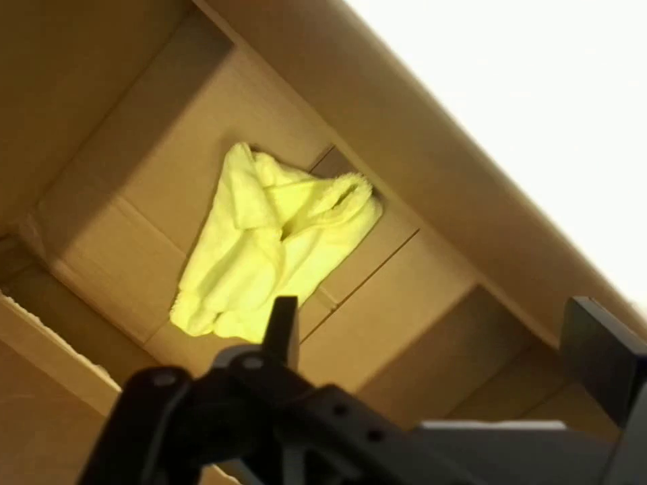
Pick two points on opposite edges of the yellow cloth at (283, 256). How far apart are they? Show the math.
True size ≈ 12.0 cm
Endpoints: (203, 228), (328, 273)
Size in the image = √((328 - 203)² + (273 - 228)²) = 133 px
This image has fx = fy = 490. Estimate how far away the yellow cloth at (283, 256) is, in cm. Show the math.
Depth = focal length · true size / size in the image = 490 · 12.0 / 133 = 44.2 cm
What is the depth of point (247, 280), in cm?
43.4
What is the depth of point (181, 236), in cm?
47.3
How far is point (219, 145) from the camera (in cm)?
44.4
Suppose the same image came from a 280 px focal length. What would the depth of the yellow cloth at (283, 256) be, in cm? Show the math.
Depth = focal length · true size / size in the image = 280 · 12.0 / 133 = 25.3 cm
